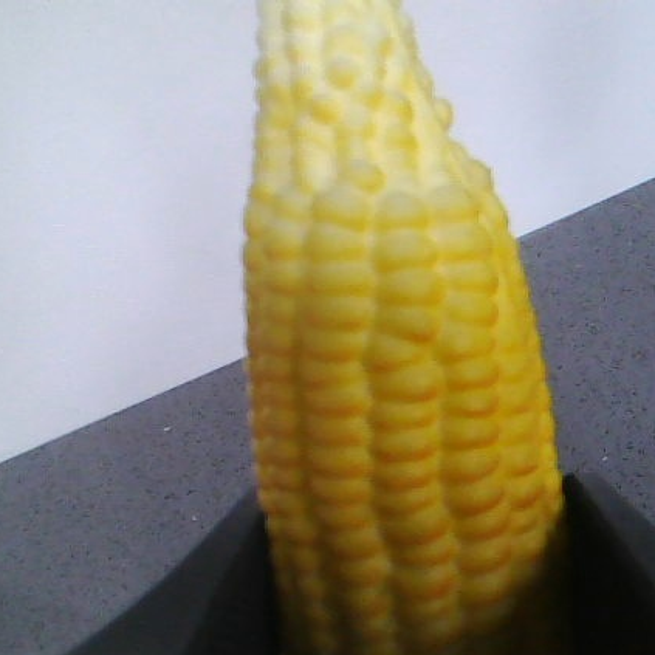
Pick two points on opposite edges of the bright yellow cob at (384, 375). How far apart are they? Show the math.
Real size ≈ 3.8 cm
Edge pixels: (252, 391), (541, 357)
Size in the image = sqrt((541 - 252)^2 + (391 - 357)^2) = 291 px
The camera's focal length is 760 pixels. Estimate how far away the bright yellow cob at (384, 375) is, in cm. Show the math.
Distance from the camera = focal length * real size / size in the image = 760 * 3.8 / 291 = 9.9 cm
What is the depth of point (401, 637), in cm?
9.5
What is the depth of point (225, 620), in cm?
8.2
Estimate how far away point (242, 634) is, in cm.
8.9
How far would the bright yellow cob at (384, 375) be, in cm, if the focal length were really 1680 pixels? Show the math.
Distance from the camera = focal length * real size / size in the image = 1680 * 3.8 / 291 = 21.9 cm
